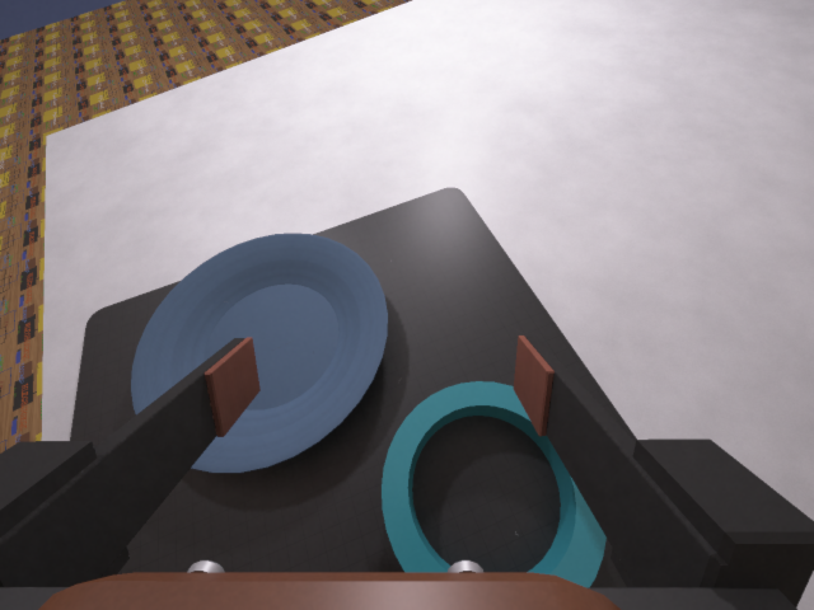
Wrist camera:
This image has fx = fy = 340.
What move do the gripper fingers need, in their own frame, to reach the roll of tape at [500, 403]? Right: 0.057 m, down: 0.038 m, forward: 0.030 m
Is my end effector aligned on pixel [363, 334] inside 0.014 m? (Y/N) N
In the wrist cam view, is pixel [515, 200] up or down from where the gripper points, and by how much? Up: 0.064 m
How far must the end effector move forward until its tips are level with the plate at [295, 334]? Around 0.091 m
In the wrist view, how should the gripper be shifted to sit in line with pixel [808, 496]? Right: 0.204 m, down: 0.075 m
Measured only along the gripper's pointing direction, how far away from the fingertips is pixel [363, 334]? Around 0.077 m
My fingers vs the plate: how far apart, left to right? Left: 0.068 m
